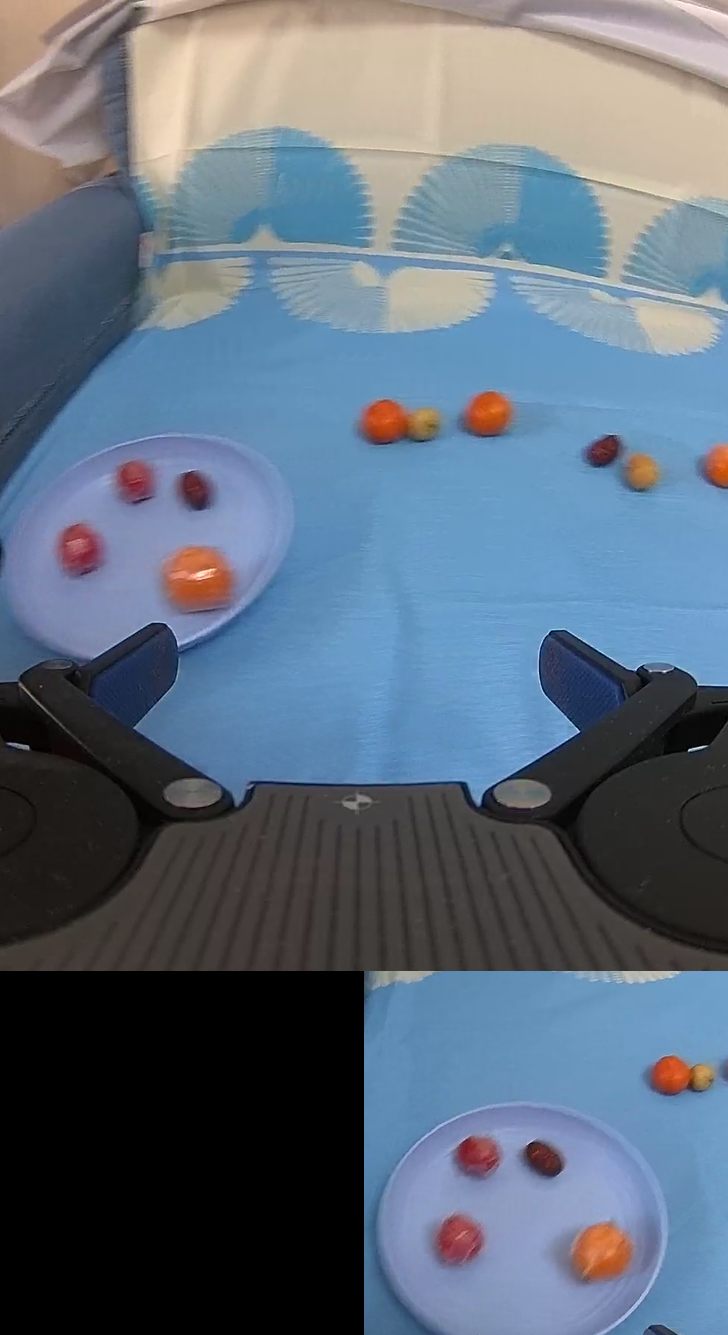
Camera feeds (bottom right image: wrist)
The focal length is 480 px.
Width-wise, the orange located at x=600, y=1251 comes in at 4.3 centimeters.
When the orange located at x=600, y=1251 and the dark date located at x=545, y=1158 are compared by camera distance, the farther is the dark date.
